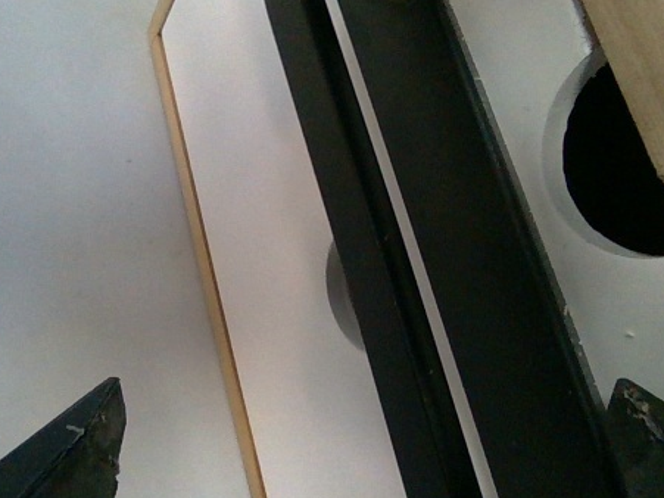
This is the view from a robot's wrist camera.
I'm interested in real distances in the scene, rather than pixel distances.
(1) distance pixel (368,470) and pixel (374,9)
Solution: My estimate is 5.0 inches.
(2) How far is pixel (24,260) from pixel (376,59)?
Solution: 6.7 inches or so.
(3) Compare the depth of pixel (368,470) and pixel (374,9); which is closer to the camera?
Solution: I'd say pixel (374,9).
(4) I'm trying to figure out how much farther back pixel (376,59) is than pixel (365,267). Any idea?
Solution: Pixel (376,59) sits 1.0 inches further back.
